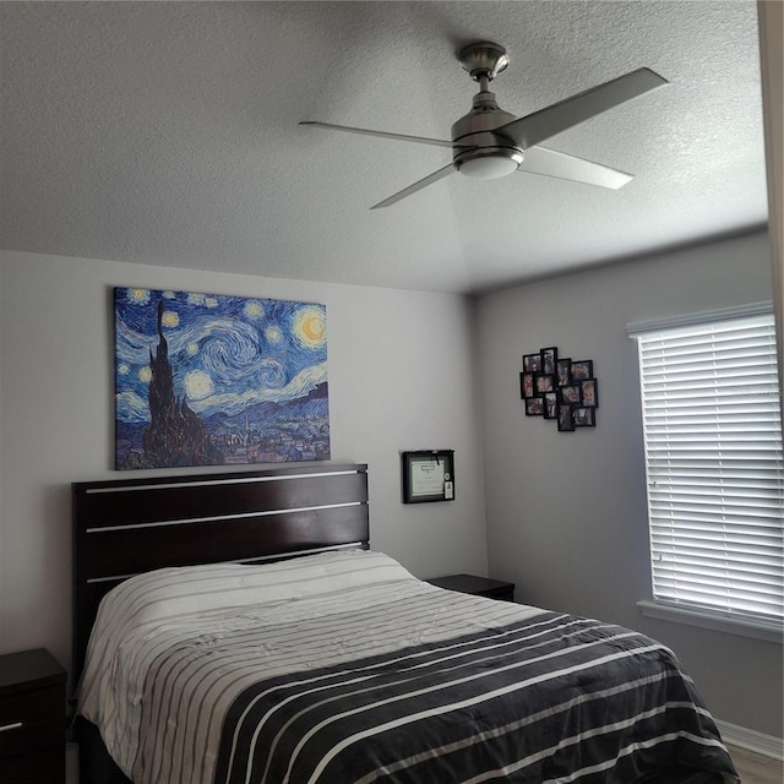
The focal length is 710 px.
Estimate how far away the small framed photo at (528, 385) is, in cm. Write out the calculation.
Edge pixels: (527, 372), (528, 398)
Real size ≈ 16.8 cm
Size in pixels = √((528 - 527)² + (398 - 372)²) = 26 px
Depth = focal length × real size / size in pixels = 710 × 16.8 / 26 = 458.8 cm
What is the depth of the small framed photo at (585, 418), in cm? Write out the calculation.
Edge pixels: (573, 417), (595, 417)
Real size ≈ 13.1 cm
Size in pixels = 595 - 573 = 22 px
Depth = focal length × real size / size in pixels = 710 × 13.1 / 22 = 422.8 cm
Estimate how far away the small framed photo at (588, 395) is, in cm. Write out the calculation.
Edge pixels: (588, 380), (589, 407)
Real size ≈ 16.0 cm
Size in pixels = √((589 - 588)² + (407 - 380)²) = 27 px
Depth = focal length × real size / size in pixels = 710 × 16.0 / 27 = 420.7 cm
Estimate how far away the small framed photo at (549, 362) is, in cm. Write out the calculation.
Edge pixels: (548, 347), (551, 374)
Real size ≈ 17.0 cm
Size in pixels = √((551 - 548)² + (374 - 347)²) = 27 px
Depth = focal length × real size / size in pixels = 710 × 17.0 / 27 = 447.0 cm
